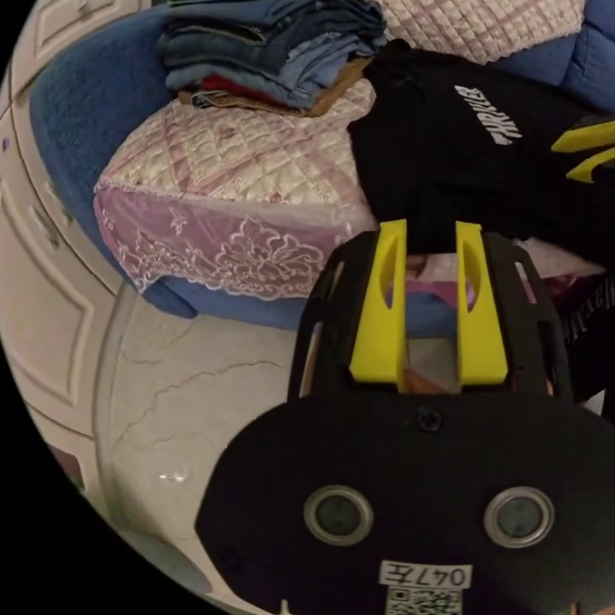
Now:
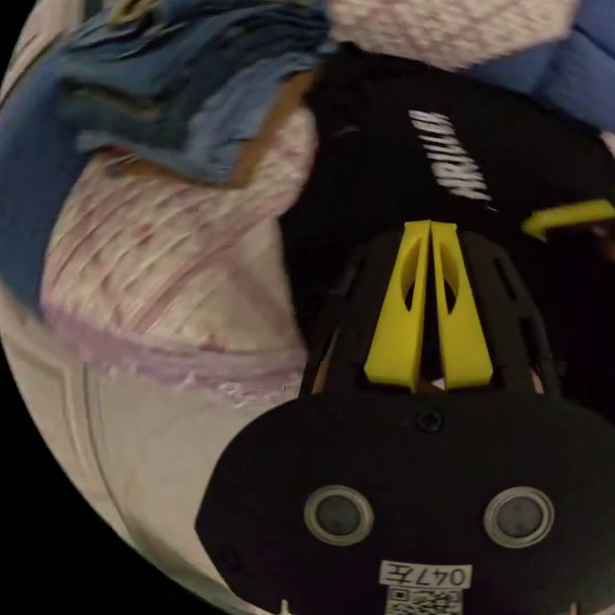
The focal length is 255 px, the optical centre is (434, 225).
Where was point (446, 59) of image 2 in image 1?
[479, 54]
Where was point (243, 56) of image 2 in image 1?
[326, 25]
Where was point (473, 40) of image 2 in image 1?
[500, 37]
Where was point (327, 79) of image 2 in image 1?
[384, 59]
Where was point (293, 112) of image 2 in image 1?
[357, 80]
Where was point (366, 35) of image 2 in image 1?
[411, 35]
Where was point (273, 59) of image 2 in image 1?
[344, 36]
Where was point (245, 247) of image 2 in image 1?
[320, 140]
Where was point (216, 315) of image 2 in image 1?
[285, 176]
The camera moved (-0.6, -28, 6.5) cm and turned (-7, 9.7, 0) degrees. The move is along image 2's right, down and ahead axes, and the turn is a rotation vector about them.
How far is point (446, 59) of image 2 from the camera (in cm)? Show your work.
In image 1: (479, 54)
Lens distortion: too large to triangulate
Estimated depth ≈ 93.5 cm
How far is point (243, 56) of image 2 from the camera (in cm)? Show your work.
In image 1: (326, 25)
Lens distortion: too large to triangulate
Estimated depth ≈ 34.6 cm
